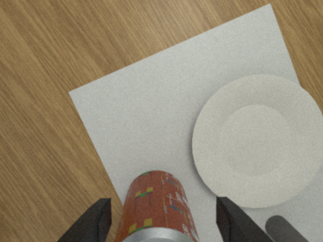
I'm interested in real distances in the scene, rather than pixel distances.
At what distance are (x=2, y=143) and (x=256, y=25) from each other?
1.005ft

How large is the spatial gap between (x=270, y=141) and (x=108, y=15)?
8.83 inches

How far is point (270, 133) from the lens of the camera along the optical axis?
265 millimetres

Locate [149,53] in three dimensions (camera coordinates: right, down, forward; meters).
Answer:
(-0.013, -0.073, 0.257)

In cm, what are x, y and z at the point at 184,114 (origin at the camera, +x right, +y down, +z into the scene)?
(2.6, -0.7, 26.4)

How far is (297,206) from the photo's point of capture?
28.1cm

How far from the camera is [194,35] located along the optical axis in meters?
0.26

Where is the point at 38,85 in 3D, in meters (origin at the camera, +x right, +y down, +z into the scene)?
(-0.133, -0.038, 0.258)

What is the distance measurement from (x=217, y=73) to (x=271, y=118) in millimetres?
78

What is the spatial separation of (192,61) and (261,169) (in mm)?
144

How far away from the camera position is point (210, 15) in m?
0.26

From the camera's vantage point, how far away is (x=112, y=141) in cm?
26.5

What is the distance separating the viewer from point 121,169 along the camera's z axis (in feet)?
0.88

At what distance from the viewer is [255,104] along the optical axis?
261mm

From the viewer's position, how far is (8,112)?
0.26m

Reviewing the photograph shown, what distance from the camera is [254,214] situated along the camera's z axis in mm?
281

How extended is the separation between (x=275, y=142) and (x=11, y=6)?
0.32m

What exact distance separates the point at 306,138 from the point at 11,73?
326mm
